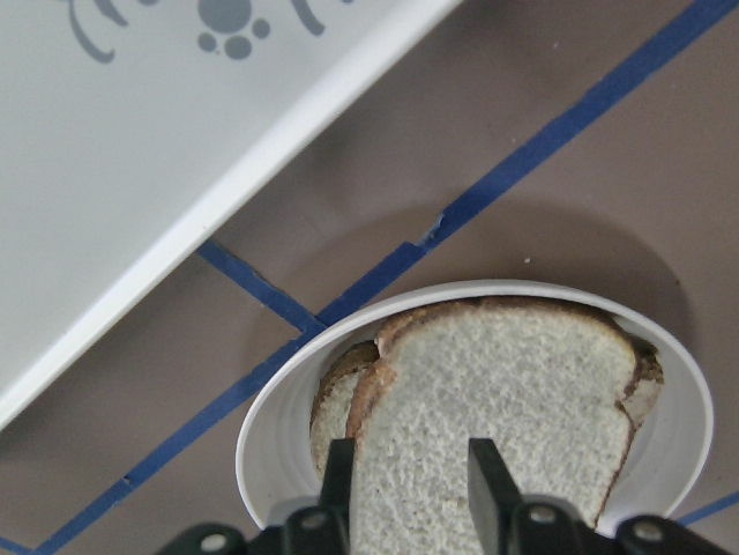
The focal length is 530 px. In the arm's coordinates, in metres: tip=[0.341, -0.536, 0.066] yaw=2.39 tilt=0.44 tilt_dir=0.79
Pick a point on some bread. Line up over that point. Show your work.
Bread: pixel (539, 376)
Going straight down, the gripper lands at: (407, 399)
Offset right in the image ≈ 0.046 m
Offset up in the image ≈ 0.006 m
Image right, in the arm's axes = (cos(yaw), sin(yaw)) = (cos(2.39), sin(2.39)) = (-0.731, 0.683)
Image up, in the arm's axes = (-sin(yaw), cos(yaw)) = (-0.683, -0.731)
Move = offset right · image right + offset up · image up = 0.046 · (-0.731, 0.683) + 0.006 · (-0.683, -0.731) = (-0.038, 0.027) m
New position = tip + move = (0.341, -0.536) + (-0.038, 0.027) = (0.303, -0.509) m
Length of the move = √((-0.038)² + 0.027²) = 0.047 m
Already lined up (within 0.02 m)? 0.047 ≥ 0.02, so no
